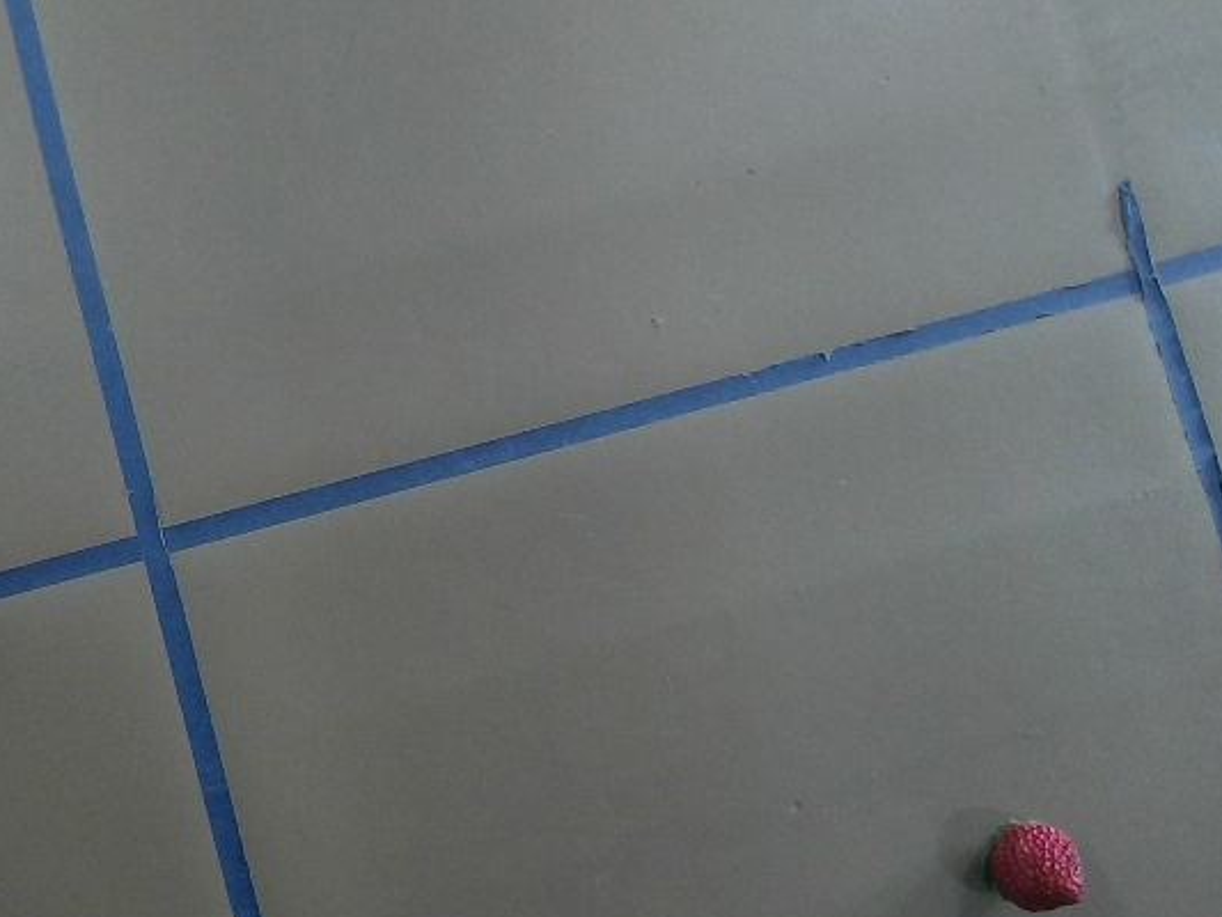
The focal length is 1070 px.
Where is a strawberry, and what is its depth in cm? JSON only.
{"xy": [1032, 865], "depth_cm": 37.7}
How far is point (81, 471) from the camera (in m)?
0.399
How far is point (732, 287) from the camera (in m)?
0.414
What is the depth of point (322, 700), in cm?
39.6
